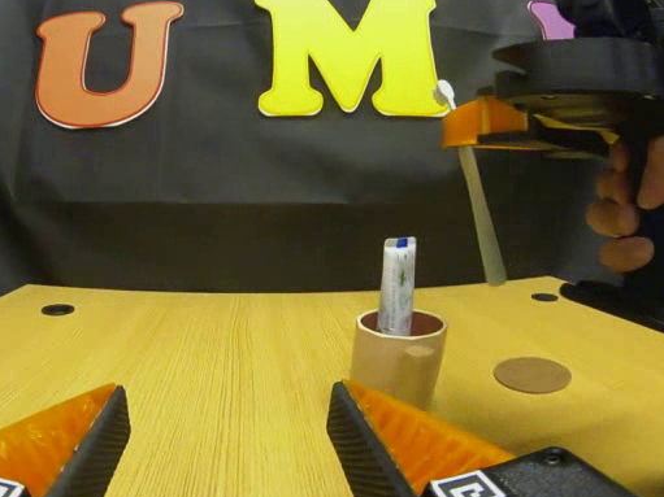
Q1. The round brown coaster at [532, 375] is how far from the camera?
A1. 39.4 cm.

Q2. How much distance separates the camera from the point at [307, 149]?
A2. 66.8 cm.

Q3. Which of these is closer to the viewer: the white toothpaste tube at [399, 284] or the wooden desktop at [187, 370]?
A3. The white toothpaste tube.

